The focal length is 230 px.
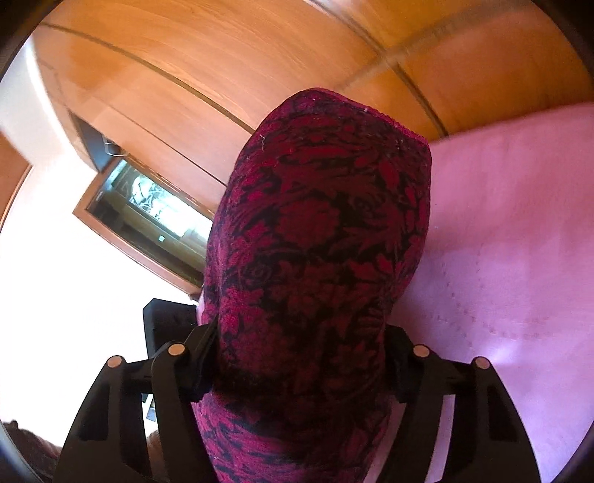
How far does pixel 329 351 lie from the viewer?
75 mm

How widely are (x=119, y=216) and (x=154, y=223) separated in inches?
21.99

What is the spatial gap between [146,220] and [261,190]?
343.7 cm

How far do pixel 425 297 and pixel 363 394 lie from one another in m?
0.15

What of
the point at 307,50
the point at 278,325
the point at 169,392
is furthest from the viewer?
the point at 307,50

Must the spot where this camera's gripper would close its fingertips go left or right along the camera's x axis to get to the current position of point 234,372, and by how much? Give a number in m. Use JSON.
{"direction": "left", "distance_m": 0.025}

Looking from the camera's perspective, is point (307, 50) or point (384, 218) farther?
point (307, 50)

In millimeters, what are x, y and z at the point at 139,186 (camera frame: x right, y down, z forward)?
(-2229, -854, 2634)

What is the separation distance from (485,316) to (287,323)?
0.528 feet

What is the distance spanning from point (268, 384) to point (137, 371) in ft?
0.17

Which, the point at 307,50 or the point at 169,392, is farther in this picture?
the point at 307,50

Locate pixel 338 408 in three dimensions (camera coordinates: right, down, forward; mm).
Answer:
(15, 61, 71)

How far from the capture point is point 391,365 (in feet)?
0.26

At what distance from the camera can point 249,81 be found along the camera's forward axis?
1.224ft

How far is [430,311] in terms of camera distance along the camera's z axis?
0.17 metres

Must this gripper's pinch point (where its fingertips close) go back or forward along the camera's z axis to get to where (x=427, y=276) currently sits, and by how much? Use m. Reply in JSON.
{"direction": "forward", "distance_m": 0.068}

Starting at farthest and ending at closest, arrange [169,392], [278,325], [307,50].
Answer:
[307,50] → [278,325] → [169,392]

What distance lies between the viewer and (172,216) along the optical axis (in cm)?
289.8

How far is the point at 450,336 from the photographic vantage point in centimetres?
14.5

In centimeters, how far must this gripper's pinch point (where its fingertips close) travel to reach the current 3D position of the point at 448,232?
18.0

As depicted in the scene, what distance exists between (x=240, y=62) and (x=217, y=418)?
509 millimetres

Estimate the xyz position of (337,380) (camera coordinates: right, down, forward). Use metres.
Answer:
(0.015, 0.048, 0.073)

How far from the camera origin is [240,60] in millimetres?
326

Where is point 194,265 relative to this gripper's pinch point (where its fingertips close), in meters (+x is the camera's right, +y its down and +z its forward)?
(-1.449, 0.218, 2.902)

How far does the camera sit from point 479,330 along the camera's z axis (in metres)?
0.13

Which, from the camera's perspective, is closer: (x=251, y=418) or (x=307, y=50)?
(x=251, y=418)

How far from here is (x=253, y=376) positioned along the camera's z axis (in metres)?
0.07
